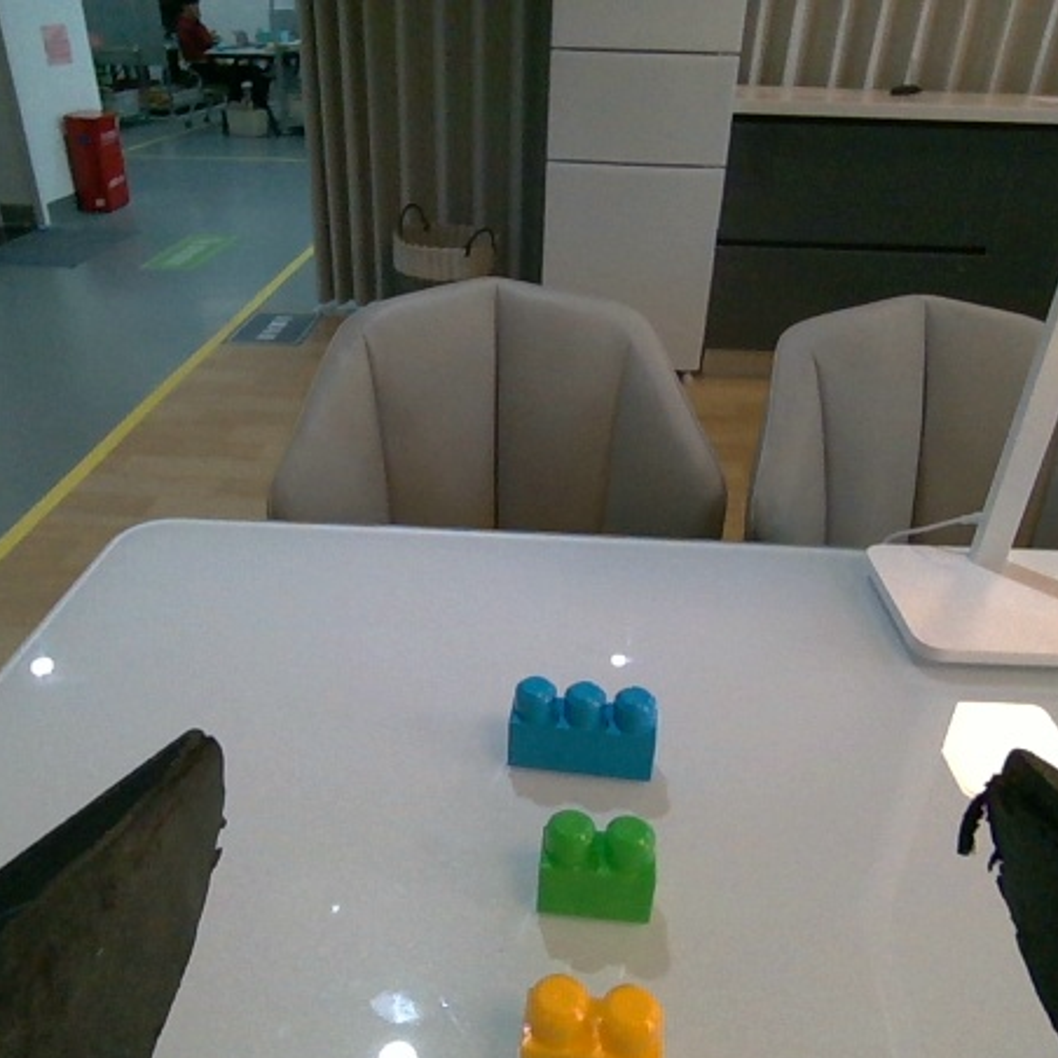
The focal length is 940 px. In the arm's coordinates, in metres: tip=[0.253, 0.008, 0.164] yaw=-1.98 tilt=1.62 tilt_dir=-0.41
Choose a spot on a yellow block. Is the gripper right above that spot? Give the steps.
Yellow block: at (593, 1040)
Where the gripper would land: below the image
Error right in the image ≈ 0.035 m
Error up in the image ≈ 0.186 m
Image right, in the arm's axes = (cos(yaw), sin(yaw)) = (cos(-1.98), sin(-1.98)) = (-0.398, -0.917)
Image up, in the arm's axes = (-sin(yaw), cos(yaw)) = (0.917, -0.398)
Move = error right × image right + error up × image up = 0.035 × (-0.398, -0.917) + 0.186 × (0.917, -0.398) = (0.157, -0.106) m
New position = tip + move = (0.253, 0.008) + (0.157, -0.106) = (0.410, -0.098) m
Distance to move = √(0.157² + (-0.106)²) = 0.189 m
Lined up (within 0.02 m)? 0.189 ≥ 0.02, so no
